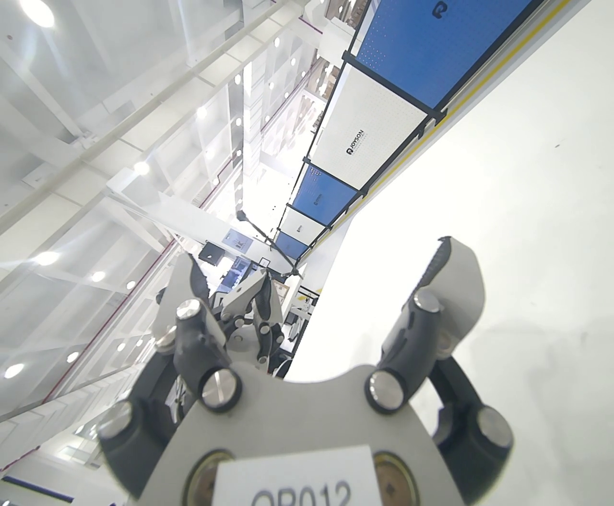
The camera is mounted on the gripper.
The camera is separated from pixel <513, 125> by 0.3 m.
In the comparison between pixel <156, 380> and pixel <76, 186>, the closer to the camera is pixel <156, 380>.
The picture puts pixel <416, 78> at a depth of 1.4 m.
